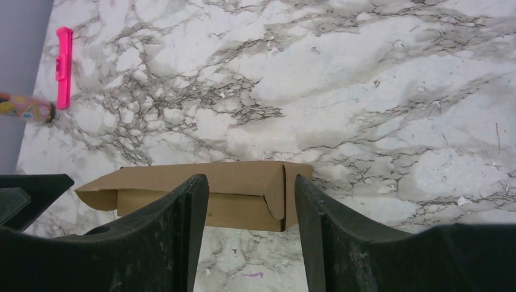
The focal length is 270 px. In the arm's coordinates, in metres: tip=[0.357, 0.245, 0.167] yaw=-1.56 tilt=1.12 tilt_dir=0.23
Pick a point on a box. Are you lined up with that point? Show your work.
Box: at (251, 204)
Where the gripper would land if lowered straight down: (274, 184)
Offset right in the picture ~ -0.023 m
Offset up in the picture ~ -0.014 m
Picture right, in the arm's axes = (cos(yaw), sin(yaw)) = (cos(-1.56), sin(-1.56)) = (0.011, -1.000)
Picture up, in the arm's axes = (-sin(yaw), cos(yaw)) = (1.000, 0.011)
Move = offset right * picture right + offset up * picture up = -0.023 * (0.011, -1.000) + (-0.014) * (1.000, 0.011) = (-0.014, 0.023) m
Target = tip + move = (0.357, 0.245) + (-0.014, 0.023) = (0.343, 0.268) m
Distance to move = sqrt((-0.014)**2 + 0.023**2) = 0.027 m
Lined up (within 0.02 m)? 0.027 >= 0.02, so no
